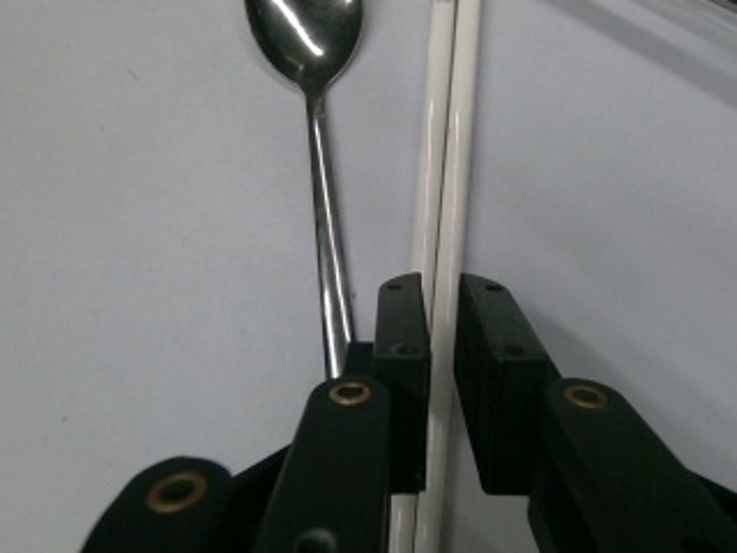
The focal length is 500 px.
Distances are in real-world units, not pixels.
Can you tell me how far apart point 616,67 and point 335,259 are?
0.098 m

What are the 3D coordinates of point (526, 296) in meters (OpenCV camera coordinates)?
(0.039, 0.005, 0.122)

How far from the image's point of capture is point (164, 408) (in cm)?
12.4

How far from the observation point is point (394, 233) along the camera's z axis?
0.133 metres

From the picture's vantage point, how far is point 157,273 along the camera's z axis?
0.137 metres

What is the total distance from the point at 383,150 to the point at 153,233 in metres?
0.068

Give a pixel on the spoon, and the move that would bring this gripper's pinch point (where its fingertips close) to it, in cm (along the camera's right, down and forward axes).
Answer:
(307, 44), offset (-3.1, -7.5, 3.7)

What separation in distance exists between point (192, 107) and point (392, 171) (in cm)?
6.6

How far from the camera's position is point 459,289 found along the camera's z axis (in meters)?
0.100

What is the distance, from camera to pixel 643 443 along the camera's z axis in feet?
0.186

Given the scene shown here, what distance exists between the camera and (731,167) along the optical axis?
126 mm

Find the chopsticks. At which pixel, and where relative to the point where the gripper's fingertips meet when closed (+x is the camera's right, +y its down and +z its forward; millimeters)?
(447, 148), offset (9, -42, 27)

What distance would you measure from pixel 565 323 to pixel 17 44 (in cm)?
19.4

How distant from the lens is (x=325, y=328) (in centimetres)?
12.5

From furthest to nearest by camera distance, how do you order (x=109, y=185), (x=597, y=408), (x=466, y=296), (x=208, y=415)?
(x=109, y=185)
(x=208, y=415)
(x=466, y=296)
(x=597, y=408)

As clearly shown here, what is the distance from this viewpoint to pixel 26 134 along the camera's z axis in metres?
0.158

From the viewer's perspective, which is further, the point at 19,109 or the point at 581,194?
the point at 19,109

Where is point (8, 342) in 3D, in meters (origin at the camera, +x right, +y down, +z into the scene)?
(-0.095, 0.017, 0.135)

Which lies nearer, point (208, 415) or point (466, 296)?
point (466, 296)
